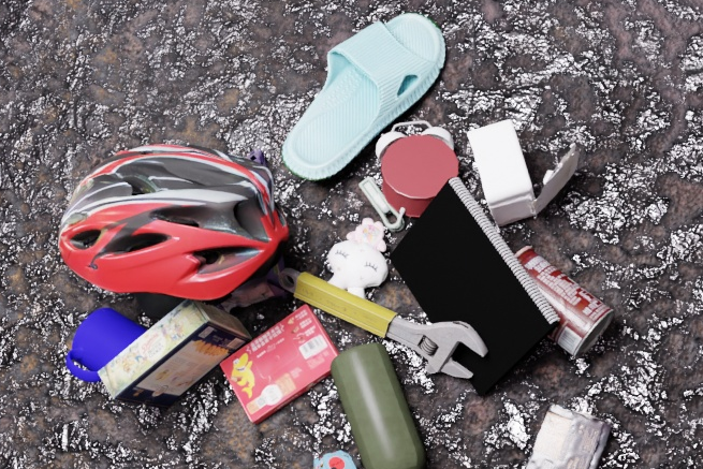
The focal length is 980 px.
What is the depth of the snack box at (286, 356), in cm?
120.3
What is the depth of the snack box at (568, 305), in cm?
110.3
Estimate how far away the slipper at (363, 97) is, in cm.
123.1
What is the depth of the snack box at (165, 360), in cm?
117.8
